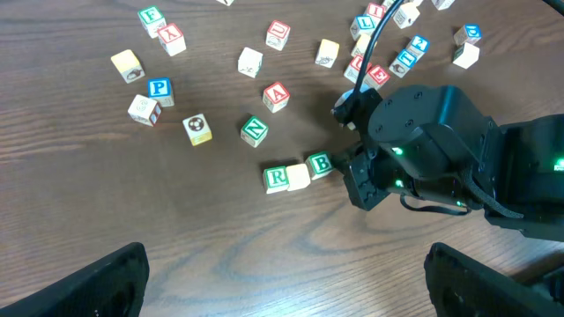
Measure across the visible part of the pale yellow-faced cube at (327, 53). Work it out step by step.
Real size ~ 3.9 cm
Endpoints: (323, 65), (331, 42)
Size in pixels = sqrt((331 - 323)**2 + (65 - 42)**2) = 24 px
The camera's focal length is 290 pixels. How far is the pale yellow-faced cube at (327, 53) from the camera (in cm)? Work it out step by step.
Distance from the camera = focal length * real size / size in pixels = 290 * 3.9 / 24 = 47.1 cm
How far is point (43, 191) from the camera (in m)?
0.364
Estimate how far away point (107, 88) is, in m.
0.419
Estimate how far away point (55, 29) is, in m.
0.433
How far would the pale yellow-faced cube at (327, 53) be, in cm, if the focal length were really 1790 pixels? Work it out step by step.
Distance from the camera = focal length * real size / size in pixels = 1790 * 3.9 / 24 = 290.9 cm
